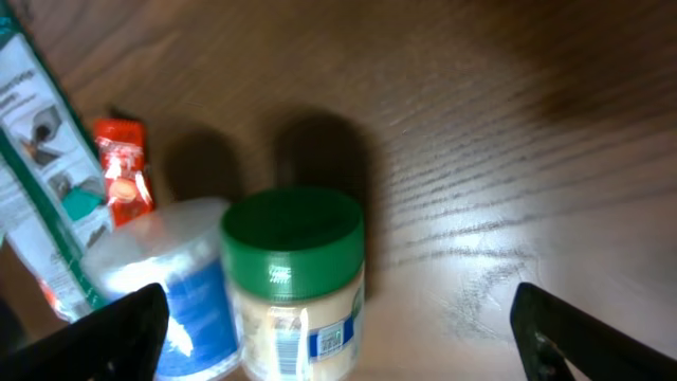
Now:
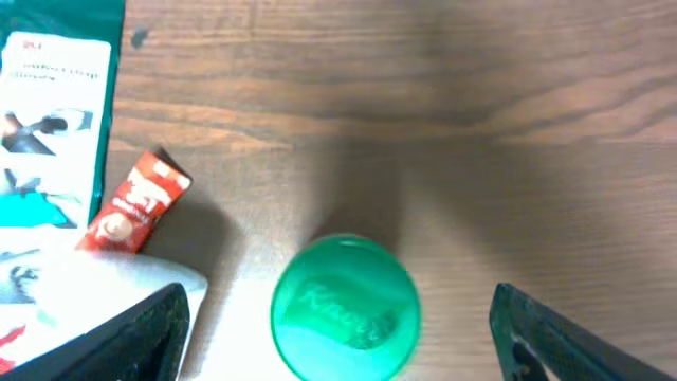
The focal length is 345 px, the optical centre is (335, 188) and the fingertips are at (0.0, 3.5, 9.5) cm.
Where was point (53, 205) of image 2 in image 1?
[86, 194]
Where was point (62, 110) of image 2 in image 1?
[36, 117]
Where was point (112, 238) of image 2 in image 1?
[126, 201]
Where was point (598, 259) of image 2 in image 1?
out of view
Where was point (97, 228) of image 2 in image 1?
[112, 198]
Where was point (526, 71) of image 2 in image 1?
out of view
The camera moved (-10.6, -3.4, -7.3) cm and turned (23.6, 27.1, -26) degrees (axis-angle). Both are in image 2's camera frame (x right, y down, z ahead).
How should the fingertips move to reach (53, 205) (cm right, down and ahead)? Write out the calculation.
Match in image 1: (86, 194)
Lens distortion: small
Corrected for the turn = (86, 194) rotated by (-23.6, -27.1, 26) degrees = (-339, 140)
Shift in x = -339 - 53 = -392 px
Pixels from centre = -339 - 335 = -674 px
Depth = (focal length * move right - pixels from centre * move ahead) / shift = (345 * (-10.6) - (-674) * (-7.3)) / (-392) = (-3657 - 4920.2) / (-392) = -8577.2 / (-392) = 21.9 cm
Right of the camera: about -18.2 cm
Down from the camera: about 1.1 cm
From the fingertips = (right, down, depth) - fingertips = (-18.2, 1.1, 21.9) - (0.0, 3.5, 9.5) = (-18.2, -2.4, 12.4) cm
Between the fingers? no
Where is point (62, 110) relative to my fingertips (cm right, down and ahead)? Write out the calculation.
Match in image 1: (36, 117)
Lens distortion: small
Corrected for the turn = (36, 117) rotated by (-23.6, -27.1, 26) degrees = (-302, 1)
Shift in x = -302 - 62 = -364 px
Pixels from centre = -302 - 335 = -637 px
Depth = (focal length * move right - pixels from centre * move ahead) / shift = (345 * (-10.6) - (-637) * (-7.3)) / (-364) = (-3657 - 4650.1) / (-364) = -8307.1 / (-364) = 22.8 cm
Right of the camera: about -18.3 cm
Down from the camera: about -5.3 cm
From the fingertips = (right, down, depth) - fingertips = (-18.3, -5.3, 22.8) - (0.0, 3.5, 9.5) = (-18.3, -8.8, 13.3) cm
Between the fingers? no
